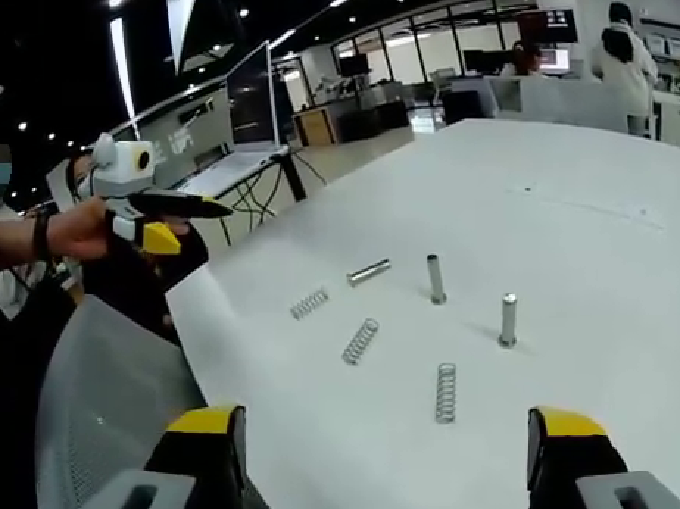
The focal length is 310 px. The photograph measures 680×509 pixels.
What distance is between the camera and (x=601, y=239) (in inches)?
12.38

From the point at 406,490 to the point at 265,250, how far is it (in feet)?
1.63

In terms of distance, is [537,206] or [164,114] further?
[164,114]

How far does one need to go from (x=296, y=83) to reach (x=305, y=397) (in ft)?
21.05

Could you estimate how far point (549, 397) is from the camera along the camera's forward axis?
19.1 centimetres

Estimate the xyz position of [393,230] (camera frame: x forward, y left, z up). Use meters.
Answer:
(0.499, -0.086, 0.040)

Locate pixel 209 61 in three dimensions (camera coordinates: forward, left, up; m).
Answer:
(4.706, 2.570, 3.655)

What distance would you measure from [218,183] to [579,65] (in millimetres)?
3411

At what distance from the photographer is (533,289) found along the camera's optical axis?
29.5 cm

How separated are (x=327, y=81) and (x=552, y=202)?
5.63 meters

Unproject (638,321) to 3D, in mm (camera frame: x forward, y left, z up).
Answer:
(199, -295, -62)

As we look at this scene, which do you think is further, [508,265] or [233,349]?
[233,349]

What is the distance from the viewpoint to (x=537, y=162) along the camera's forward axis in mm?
576

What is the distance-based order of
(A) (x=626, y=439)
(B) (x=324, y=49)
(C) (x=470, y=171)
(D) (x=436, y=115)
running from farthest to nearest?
(B) (x=324, y=49) > (D) (x=436, y=115) > (C) (x=470, y=171) > (A) (x=626, y=439)

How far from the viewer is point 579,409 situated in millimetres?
169

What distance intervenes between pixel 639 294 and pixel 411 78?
20.614ft

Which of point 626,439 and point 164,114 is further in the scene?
point 164,114

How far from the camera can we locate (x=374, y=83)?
5.16 meters

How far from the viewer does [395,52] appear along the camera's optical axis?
5225 mm

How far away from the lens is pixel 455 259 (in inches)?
15.14

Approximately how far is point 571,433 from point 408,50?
21.751 ft

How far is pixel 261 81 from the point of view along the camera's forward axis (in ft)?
1.92

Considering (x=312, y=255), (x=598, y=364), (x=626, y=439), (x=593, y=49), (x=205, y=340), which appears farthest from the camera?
(x=593, y=49)
